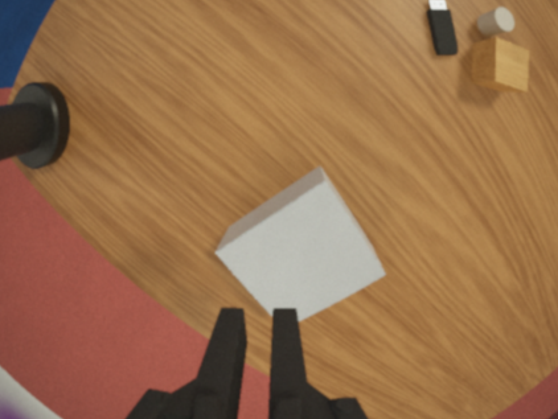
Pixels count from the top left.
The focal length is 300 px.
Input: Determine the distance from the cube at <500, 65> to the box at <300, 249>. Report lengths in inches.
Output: about 8.2 in
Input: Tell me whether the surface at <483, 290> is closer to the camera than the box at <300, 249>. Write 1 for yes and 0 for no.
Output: 0
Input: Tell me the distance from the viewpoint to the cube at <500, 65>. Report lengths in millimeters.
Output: about 159 mm
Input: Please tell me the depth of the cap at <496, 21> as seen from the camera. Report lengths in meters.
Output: about 0.153 m
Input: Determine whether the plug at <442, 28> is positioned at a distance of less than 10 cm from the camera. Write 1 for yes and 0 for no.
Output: 0
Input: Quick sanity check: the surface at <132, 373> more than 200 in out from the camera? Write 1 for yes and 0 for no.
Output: 0
